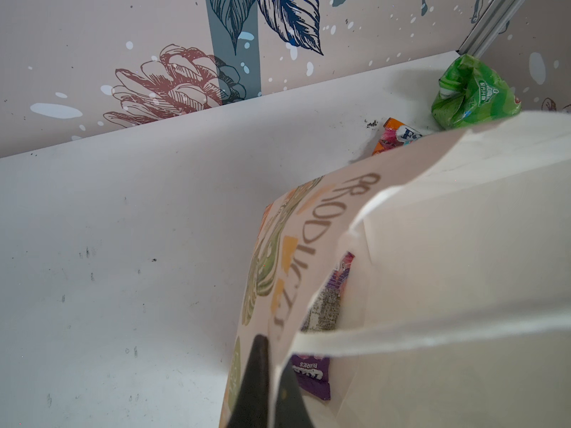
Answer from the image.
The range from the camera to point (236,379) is 4.4 in.
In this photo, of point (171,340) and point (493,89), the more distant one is point (493,89).
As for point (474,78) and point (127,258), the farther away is point (474,78).
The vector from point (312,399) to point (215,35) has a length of 20.4 in.
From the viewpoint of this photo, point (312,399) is 11.5 in away.
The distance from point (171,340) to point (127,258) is 5.1 in.
